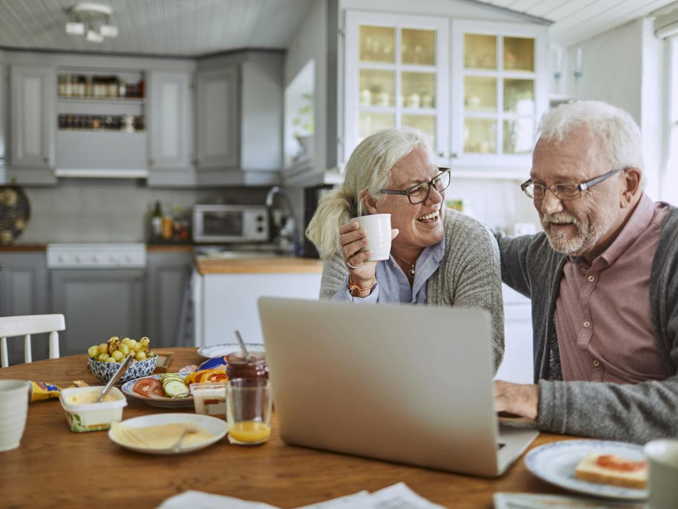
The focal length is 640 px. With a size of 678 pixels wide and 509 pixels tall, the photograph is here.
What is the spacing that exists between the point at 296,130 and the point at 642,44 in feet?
7.76

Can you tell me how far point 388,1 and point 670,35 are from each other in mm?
1431

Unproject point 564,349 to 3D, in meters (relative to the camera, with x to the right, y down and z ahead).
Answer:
(0.52, 0.22, 1.47)

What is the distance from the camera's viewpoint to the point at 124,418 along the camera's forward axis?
3.78 ft

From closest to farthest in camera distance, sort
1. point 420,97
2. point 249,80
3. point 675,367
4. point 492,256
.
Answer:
point 675,367 < point 492,256 < point 420,97 < point 249,80

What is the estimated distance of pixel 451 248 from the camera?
5.29 ft

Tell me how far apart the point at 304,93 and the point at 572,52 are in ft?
5.91

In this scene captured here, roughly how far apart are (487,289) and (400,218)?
28cm

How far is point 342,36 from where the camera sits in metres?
3.30

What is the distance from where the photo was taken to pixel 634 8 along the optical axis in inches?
124

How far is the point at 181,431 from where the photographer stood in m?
1.03

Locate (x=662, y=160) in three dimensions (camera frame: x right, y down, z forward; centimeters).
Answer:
(168, -49, 331)

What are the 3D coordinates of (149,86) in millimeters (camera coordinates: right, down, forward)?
(-1514, -1343, 5136)

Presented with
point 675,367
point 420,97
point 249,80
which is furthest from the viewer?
point 249,80

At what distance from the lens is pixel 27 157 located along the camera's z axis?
500 cm

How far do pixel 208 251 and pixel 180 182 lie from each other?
776mm

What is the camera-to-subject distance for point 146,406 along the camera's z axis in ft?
4.05

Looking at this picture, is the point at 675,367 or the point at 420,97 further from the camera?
the point at 420,97

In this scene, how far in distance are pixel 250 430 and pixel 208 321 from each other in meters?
2.12

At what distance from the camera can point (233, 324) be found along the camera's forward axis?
3126mm

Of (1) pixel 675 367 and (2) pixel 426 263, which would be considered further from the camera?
(2) pixel 426 263

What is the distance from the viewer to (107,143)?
509cm

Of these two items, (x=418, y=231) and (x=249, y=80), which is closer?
(x=418, y=231)
